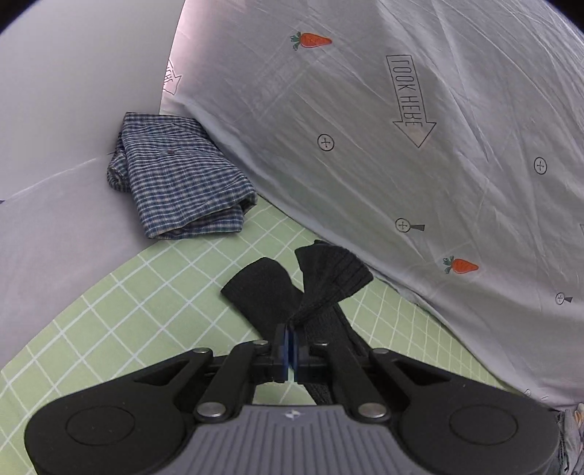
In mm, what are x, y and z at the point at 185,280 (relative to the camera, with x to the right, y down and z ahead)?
(-133, 17, 323)

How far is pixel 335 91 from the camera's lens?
35.4 cm

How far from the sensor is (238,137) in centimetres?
47.4

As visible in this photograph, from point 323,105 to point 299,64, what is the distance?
8.3 centimetres

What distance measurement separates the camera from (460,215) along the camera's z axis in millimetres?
384

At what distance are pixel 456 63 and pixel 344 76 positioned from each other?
17.6 centimetres

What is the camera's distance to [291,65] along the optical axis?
35.8 cm

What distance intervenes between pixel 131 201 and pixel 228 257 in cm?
18.4

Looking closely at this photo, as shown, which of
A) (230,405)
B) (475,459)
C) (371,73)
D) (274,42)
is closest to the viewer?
(475,459)

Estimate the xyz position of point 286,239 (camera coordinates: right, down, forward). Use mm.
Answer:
(-8, -46, 452)

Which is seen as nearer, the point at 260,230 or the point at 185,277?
the point at 185,277

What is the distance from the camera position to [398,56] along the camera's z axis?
281 mm

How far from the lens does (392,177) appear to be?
1.297ft

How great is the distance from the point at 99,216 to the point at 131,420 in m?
0.378

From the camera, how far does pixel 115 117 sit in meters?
0.367

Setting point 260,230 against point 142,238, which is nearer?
point 142,238

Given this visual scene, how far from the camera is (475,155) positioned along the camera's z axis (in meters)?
0.320

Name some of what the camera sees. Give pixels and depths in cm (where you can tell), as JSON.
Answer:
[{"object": "black garment", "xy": [330, 283]}, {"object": "pale grey printed cloth", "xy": [401, 146], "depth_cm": 36.1}, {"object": "folded blue plaid shirt", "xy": [175, 179], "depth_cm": 35.6}]
